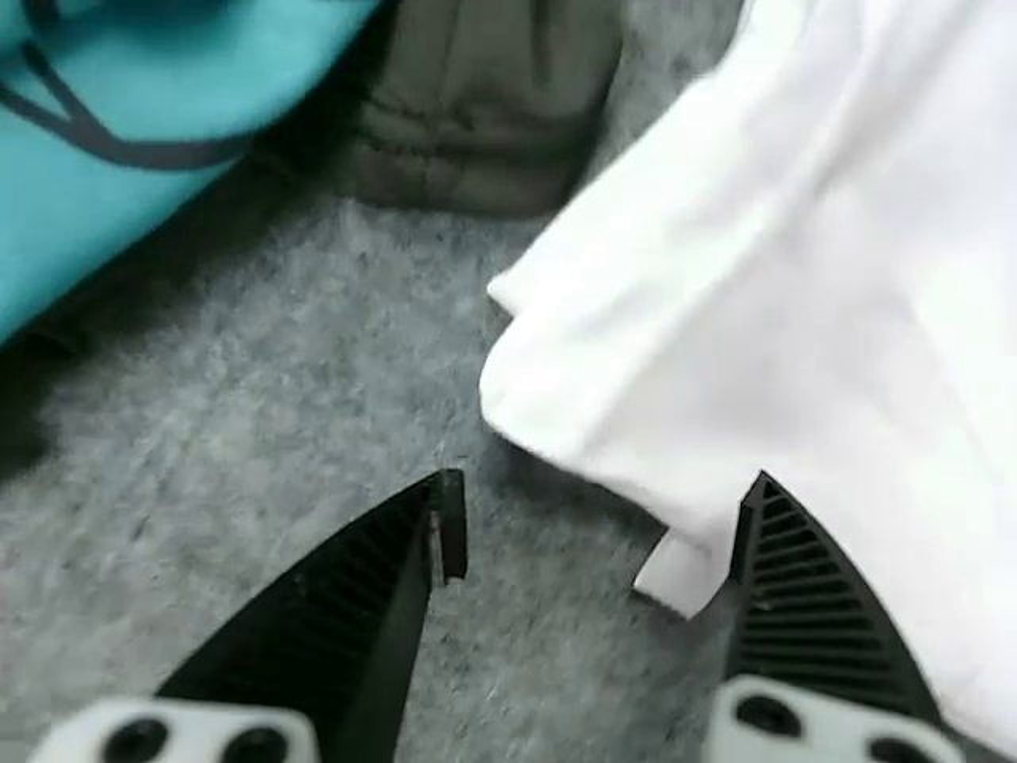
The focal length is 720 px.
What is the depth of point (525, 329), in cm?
13.4
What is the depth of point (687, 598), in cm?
15.4
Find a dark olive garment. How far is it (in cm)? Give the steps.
Location: (477, 96)
Edges: (356, 108), (601, 108)
Span in pixels = 601 - 356 = 245 px
Physical span ≈ 4.3 cm
Depth = focal length × physical span / span in pixels = 720 × 4.3 / 245 = 12.6 cm
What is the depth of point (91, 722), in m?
0.073
